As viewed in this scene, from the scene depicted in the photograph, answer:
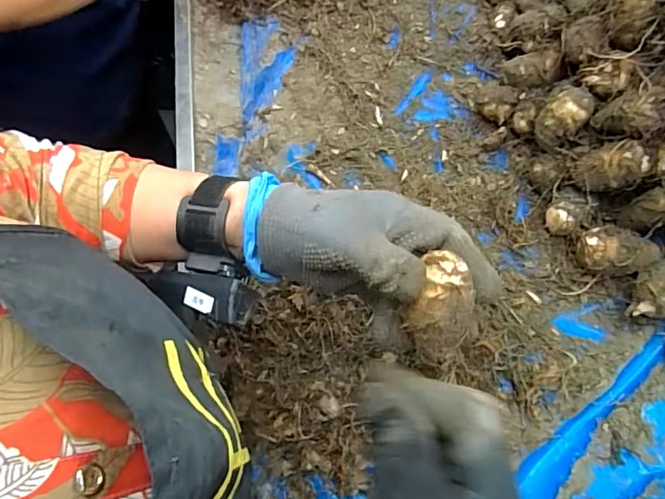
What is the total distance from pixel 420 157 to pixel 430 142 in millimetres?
24

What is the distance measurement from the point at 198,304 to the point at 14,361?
5.33 inches

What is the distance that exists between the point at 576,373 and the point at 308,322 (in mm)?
238

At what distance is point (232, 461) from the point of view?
0.256 meters

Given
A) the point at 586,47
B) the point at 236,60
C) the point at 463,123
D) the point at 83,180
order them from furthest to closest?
1. the point at 236,60
2. the point at 463,123
3. the point at 586,47
4. the point at 83,180

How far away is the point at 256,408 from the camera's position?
1.368 ft

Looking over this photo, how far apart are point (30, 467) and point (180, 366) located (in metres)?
0.087

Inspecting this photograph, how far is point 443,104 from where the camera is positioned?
0.566 metres

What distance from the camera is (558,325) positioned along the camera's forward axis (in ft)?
1.483

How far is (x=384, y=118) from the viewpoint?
55.9 centimetres

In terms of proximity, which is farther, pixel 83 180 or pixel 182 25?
pixel 182 25

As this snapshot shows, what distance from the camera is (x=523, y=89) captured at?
1.704 ft

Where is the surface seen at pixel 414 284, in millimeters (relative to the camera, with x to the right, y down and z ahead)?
(42, 18, 254)

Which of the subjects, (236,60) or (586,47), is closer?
(586,47)

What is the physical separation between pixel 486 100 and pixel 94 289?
441 mm

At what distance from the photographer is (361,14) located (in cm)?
62.7

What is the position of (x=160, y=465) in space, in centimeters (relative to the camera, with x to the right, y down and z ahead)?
(-6.2, 7.8, 17.8)

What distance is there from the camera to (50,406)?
0.673ft

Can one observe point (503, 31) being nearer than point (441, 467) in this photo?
No

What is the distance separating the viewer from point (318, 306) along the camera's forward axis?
16.83 inches

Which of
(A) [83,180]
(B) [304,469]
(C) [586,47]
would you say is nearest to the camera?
(A) [83,180]

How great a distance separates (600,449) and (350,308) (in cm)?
23.9

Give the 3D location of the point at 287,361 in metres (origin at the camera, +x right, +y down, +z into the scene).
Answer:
(-0.039, 0.097, 0.424)
